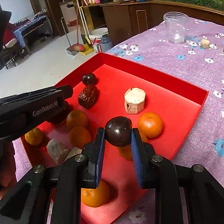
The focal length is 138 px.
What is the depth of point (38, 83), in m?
1.821
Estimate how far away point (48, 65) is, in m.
2.172
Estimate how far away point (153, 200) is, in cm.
12.2
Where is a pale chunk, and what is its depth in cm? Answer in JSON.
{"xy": [205, 43], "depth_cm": 31.6}
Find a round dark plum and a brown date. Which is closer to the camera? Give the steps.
Round dark plum: at (118, 131), depth ≈ 11.3 cm
Brown date: at (88, 96), depth ≈ 22.5 cm
Compare the depths: 11.3 < 22.5
Answer: round dark plum
